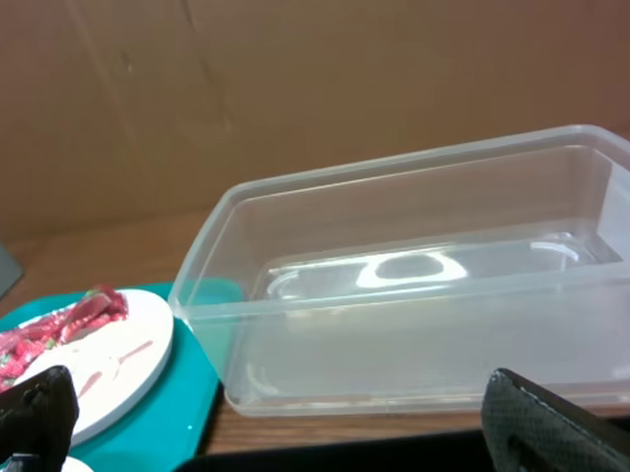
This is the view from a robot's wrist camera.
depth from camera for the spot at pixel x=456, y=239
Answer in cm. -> 41.8
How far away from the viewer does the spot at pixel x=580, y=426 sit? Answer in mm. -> 71
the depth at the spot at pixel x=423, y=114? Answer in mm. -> 573
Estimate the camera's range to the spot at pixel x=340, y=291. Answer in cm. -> 40.0
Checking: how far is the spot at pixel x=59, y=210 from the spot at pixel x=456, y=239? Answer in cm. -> 60.9
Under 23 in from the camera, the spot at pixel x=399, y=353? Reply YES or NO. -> YES.
